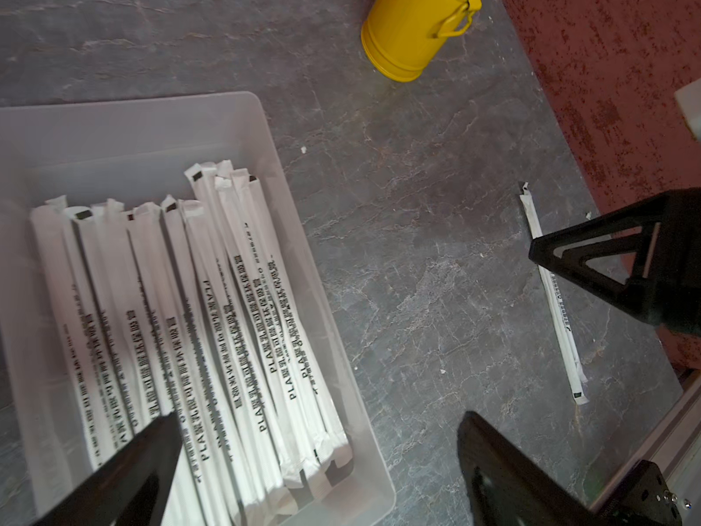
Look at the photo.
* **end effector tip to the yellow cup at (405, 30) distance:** 37.3 cm
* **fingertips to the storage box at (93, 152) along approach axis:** 17.0 cm
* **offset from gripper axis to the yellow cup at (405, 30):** right: 9.7 cm, up: 15.2 cm
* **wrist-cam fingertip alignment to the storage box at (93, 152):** left: 16.7 cm, up: 5.6 cm
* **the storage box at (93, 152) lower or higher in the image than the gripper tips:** higher
